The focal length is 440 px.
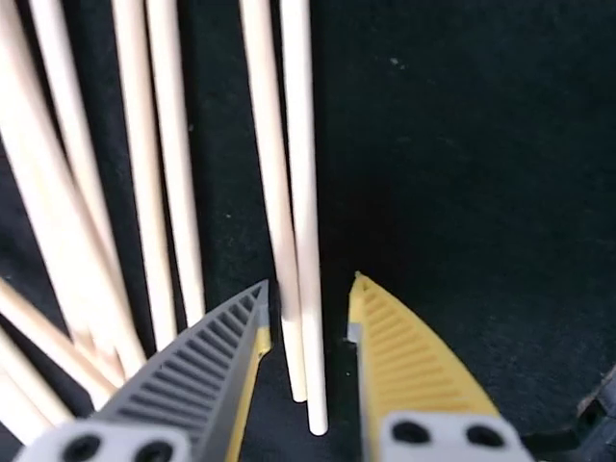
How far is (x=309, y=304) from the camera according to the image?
4.72 inches

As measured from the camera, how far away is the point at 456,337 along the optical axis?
0.12 meters

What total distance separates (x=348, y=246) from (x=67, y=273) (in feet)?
0.25

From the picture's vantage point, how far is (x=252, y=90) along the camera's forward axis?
3.90 inches

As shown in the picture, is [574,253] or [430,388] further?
[574,253]

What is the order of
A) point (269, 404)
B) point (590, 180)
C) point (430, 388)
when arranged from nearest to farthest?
point (430, 388) < point (590, 180) < point (269, 404)

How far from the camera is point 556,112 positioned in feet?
0.33

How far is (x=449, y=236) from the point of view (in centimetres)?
11.2

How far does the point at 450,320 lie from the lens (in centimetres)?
12.2

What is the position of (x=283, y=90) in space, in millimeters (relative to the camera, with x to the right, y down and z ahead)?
(-3, -31, 100)

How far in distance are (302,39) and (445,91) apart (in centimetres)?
3.4

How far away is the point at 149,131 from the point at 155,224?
0.02 metres

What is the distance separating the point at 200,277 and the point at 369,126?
2.34 inches

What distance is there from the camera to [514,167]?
0.10 meters

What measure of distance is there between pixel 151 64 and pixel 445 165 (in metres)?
0.07

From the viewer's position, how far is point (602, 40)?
0.09 metres

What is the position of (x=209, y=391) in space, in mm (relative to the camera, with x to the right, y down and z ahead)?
(-17, 33, 86)

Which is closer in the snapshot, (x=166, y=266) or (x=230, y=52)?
(x=230, y=52)

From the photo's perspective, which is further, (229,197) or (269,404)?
(269,404)

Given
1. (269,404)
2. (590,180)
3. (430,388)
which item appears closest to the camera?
(430,388)

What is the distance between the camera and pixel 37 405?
0.14 m

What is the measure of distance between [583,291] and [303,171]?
8.2 cm

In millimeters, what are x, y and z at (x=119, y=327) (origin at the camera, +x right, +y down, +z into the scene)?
(-50, 29, 124)
